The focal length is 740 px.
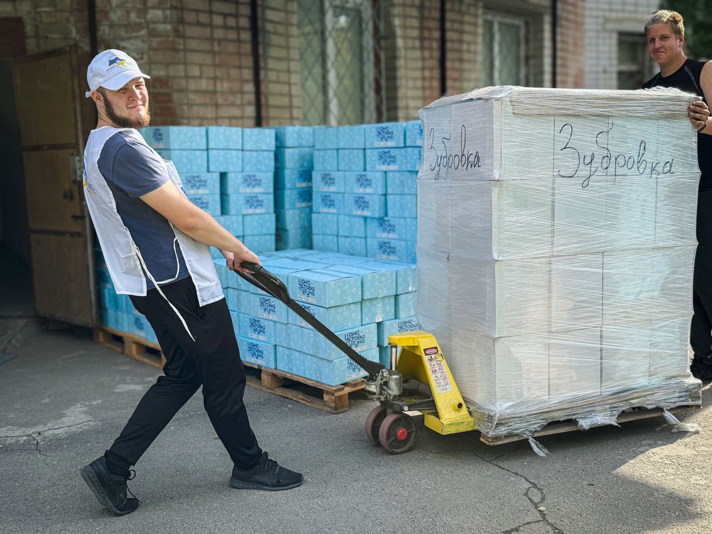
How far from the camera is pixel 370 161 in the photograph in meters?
5.83

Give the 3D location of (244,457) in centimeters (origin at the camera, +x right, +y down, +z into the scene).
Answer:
(-55, 94, 363)

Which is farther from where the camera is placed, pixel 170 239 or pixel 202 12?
pixel 202 12

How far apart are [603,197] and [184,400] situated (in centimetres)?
245

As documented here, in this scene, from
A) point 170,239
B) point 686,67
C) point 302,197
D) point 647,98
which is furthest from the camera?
point 302,197

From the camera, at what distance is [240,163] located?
6.14m

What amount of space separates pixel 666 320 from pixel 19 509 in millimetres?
3626

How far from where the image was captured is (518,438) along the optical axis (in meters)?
3.93

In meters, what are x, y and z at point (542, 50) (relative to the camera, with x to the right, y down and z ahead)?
(2.75, -3.20, 10.87)

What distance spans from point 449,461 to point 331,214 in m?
2.80

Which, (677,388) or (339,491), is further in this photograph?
(677,388)

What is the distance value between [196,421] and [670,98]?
135 inches

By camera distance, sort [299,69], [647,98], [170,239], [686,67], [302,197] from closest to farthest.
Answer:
[170,239]
[647,98]
[686,67]
[302,197]
[299,69]

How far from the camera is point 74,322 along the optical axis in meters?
6.82

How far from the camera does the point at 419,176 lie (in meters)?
4.43

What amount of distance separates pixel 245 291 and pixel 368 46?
182 inches

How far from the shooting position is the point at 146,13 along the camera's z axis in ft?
22.6

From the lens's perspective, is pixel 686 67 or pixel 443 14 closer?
pixel 686 67

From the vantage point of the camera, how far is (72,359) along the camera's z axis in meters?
6.34

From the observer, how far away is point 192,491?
146 inches

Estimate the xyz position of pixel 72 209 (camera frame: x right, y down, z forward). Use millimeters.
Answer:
(-2557, -522, 6645)

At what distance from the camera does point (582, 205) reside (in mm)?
3941

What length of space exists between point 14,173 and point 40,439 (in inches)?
327
